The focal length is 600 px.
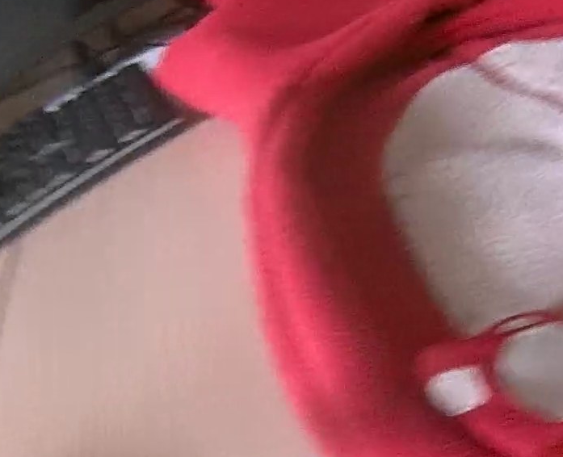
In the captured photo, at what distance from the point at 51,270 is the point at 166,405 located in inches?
5.94

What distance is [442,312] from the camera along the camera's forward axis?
0.189 metres

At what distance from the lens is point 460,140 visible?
0.266 metres

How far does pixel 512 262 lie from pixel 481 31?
0.205 m

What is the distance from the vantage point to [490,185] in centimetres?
23.3

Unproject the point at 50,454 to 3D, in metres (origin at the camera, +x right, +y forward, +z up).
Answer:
(-0.089, 0.208, -0.081)

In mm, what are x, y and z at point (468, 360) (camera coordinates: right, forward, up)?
(52, 163, -36)

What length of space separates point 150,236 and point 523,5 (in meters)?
0.260

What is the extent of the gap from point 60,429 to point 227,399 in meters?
0.074

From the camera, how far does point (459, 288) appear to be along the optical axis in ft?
0.638

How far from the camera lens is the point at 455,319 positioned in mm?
185

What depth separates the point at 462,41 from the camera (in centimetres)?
34.9

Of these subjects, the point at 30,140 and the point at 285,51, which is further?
the point at 30,140

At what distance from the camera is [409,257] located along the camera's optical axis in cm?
21.4

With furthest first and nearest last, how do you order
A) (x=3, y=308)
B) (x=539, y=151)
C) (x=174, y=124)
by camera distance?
(x=174, y=124) > (x=3, y=308) > (x=539, y=151)

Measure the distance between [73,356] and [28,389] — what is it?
0.026 metres

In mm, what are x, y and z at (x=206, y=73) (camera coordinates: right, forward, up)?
(-46, 369, 97)

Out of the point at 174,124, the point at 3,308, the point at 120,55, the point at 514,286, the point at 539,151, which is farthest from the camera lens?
the point at 120,55

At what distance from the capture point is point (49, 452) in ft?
0.687

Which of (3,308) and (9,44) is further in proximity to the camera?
(9,44)

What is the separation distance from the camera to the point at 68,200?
0.389 m

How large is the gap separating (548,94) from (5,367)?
0.290m

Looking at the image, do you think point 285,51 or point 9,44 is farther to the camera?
point 9,44
